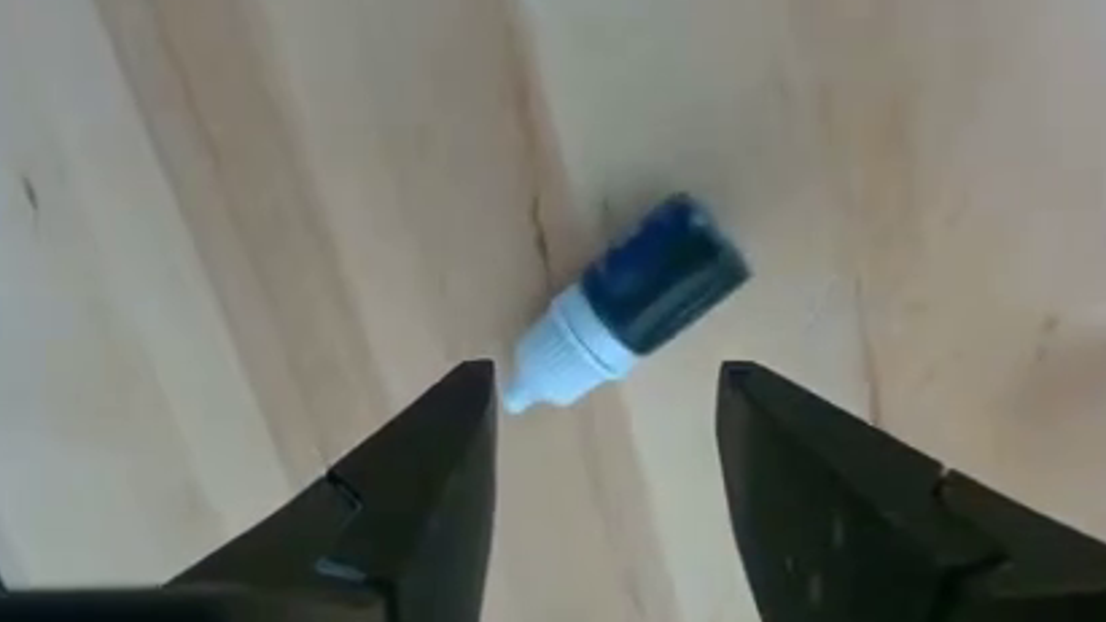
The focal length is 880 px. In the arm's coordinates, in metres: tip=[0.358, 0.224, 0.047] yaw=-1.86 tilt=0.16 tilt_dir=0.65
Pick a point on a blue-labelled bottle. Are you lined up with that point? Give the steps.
Blue-labelled bottle: at (668, 273)
Where the gripper would land: (636, 309)
Offset right in the image: about 0.006 m
Offset up in the image: about 0.006 m
Image right, in the arm's axes = (cos(yaw), sin(yaw)) = (cos(-1.86), sin(-1.86)) = (-0.285, -0.958)
Image up, in the arm's axes = (-sin(yaw), cos(yaw)) = (0.958, -0.285)
Move = offset right * image right + offset up * image up = 0.006 * (-0.285, -0.958) + 0.006 * (0.958, -0.285) = (0.004, -0.007) m
New position = tip + move = (0.358, 0.224) + (0.004, -0.007) = (0.362, 0.217) m
Length of the move = sqrt(0.004^2 + (-0.007)^2) = 0.008 m
Lined up (within 0.02 m)? 0.008 < 0.02, so yes
